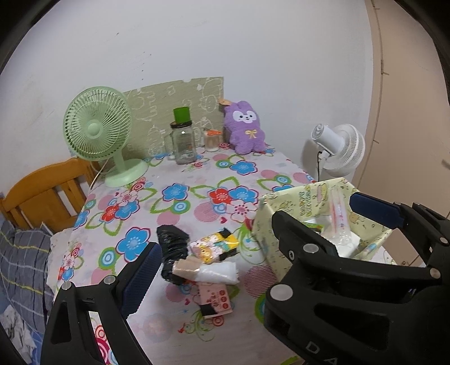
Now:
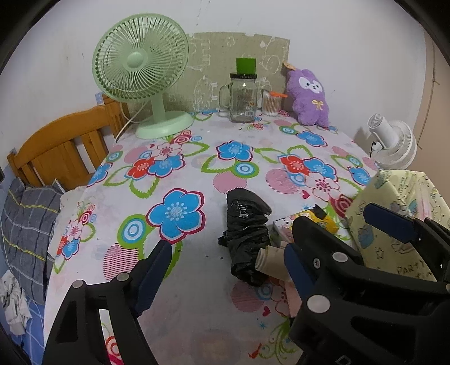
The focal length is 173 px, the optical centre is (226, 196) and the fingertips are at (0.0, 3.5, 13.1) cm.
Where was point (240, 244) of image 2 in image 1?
[166, 260]
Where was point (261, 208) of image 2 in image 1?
[178, 235]
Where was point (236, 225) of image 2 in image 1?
[163, 248]
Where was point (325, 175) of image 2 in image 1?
[246, 200]
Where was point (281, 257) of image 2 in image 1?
[185, 265]
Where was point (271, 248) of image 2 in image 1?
[181, 260]
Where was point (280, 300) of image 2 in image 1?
[196, 295]
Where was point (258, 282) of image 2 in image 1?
[178, 282]
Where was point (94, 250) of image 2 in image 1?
[84, 274]
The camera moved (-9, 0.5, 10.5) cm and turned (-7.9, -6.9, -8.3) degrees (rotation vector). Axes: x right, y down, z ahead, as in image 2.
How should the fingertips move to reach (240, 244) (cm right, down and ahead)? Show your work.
Same point in image 1: (166, 260)
Lens distortion: too large to triangulate
Depth ~ 16.8 cm
Right of the camera ~ 1.4 cm
Down from the camera ~ 4.9 cm
From the fingertips = (right, down, depth) - fingertips = (1.4, 4.9, 16.8) - (0.0, 3.5, 13.1) = (1.4, 1.4, 3.7) cm
If I closed now, would that point be between the fingertips? no
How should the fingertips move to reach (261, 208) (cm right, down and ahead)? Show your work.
Same point in image 1: (178, 235)
Lens distortion: small
With the camera's turn undone = (178, 235) rotated by (7.9, 6.9, 8.3) degrees = (197, 204)
Shift in x = 197 - 261 = -64 px
Pixels from centre = 197 - 226 = -29 px
Depth = (focal length * move right - pixels from centre * move ahead) / shift = (173 * (-9) - (-29) * 10.5) / (-64) = (-1557 - (-304.5)) / (-64) = -1252.5 / (-64) = 19.6 cm
Right of the camera = (x - centre x) * depth / focal length = (261 - 226) * 19.6 / 173 = 4.0 cm
Down from the camera = (y - centre y) * depth / focal length = (208 - 196) * 19.6 / 173 = 1.4 cm
From the fingertips = (right, down, depth) - fingertips = (4.0, 1.4, 19.6) - (0.0, 3.5, 13.1) = (4.0, -2.1, 6.5) cm
If I closed now, would that point be between the fingertips? no
